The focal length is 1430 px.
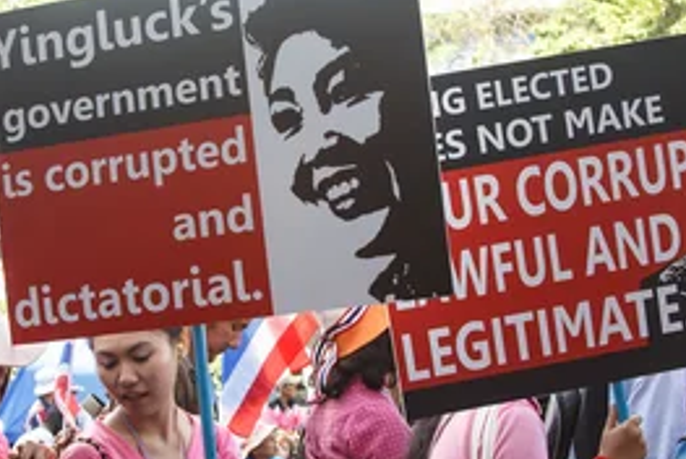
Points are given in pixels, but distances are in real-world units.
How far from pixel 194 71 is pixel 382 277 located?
0.63m

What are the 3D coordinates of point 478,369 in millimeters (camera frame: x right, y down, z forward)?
(301, 314, 3258)

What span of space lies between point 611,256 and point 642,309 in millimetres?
139

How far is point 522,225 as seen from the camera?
135 inches

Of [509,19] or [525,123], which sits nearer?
[525,123]

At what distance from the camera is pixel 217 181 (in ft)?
10.6

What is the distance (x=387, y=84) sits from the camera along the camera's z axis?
319cm

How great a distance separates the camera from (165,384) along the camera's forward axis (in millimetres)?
3430

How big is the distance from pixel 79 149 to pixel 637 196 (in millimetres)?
1306

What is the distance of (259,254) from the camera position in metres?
3.21

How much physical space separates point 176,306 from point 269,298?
21 centimetres

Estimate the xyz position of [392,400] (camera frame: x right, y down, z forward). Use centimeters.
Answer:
(15, 53, 446)

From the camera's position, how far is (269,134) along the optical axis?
10.6 feet

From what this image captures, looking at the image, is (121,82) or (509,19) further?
(509,19)

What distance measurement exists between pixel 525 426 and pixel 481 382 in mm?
136

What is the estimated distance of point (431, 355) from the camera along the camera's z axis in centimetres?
326

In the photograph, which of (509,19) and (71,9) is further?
(509,19)

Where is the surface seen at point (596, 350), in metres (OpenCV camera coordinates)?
(0.57, 0.28, 3.36)

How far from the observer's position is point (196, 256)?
10.5 ft

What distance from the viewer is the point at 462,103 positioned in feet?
11.4

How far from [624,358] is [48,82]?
1.47 meters
